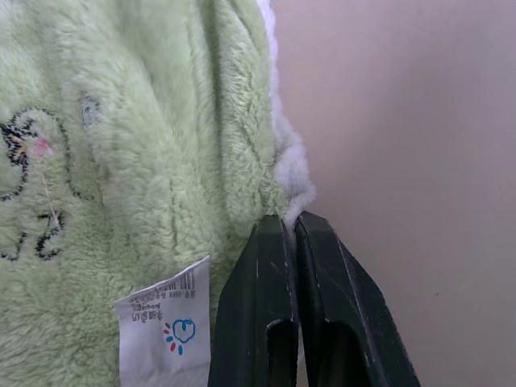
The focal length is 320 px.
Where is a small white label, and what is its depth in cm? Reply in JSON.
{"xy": [164, 318], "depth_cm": 8.8}
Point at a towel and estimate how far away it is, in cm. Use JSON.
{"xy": [149, 145], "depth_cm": 8.7}
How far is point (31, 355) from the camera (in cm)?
8.2
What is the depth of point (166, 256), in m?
0.09
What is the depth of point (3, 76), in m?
0.09
